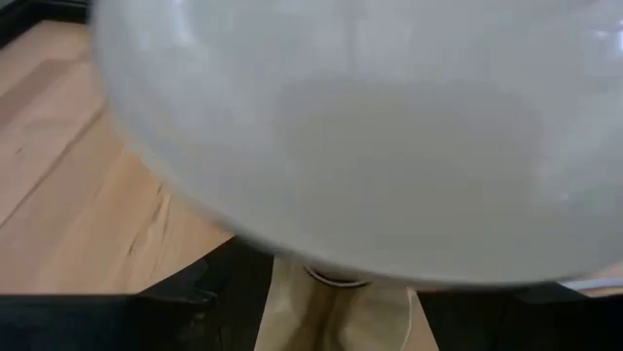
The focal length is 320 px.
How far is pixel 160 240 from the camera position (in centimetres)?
20.4

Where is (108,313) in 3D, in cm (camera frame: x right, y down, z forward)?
(-2.3, 1.5, 3.5)

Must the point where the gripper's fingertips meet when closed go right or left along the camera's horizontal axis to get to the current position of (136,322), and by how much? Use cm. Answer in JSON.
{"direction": "left", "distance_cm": 3.0}

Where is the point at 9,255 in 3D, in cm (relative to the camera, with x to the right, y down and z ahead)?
(-18.6, 4.7, 19.0)

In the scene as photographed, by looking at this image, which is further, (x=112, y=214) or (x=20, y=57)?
(x=20, y=57)

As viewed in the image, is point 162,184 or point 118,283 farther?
point 162,184

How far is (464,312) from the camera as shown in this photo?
7.2 cm

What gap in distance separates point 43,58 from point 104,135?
5.80 inches

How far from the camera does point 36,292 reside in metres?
0.178

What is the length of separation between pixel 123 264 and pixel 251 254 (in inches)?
6.16

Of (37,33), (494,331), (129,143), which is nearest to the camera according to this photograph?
(494,331)

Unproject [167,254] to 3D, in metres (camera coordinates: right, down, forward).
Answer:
(-0.092, 0.048, 0.198)

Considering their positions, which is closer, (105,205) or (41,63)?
(105,205)

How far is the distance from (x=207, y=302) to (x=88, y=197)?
0.218 meters

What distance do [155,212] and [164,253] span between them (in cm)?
3.4

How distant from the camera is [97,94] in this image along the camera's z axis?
0.291 meters

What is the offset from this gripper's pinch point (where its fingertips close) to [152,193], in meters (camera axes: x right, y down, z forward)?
(-0.127, -0.008, 0.116)

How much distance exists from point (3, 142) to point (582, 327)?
13.83 inches

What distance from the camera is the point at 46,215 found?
20.9 cm

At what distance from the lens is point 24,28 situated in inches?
13.73

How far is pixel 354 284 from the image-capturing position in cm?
19.1

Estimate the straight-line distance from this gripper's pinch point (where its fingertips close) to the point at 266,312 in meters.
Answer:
0.098

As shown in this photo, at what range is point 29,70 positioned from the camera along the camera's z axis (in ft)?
1.004

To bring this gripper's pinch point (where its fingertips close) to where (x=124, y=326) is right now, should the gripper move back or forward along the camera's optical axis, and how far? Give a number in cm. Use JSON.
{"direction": "back", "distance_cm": 7.4}

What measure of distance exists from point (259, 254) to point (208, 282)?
0.023 meters

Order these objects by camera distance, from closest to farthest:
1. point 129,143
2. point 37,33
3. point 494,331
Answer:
1. point 494,331
2. point 129,143
3. point 37,33

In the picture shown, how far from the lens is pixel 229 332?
0.064 meters
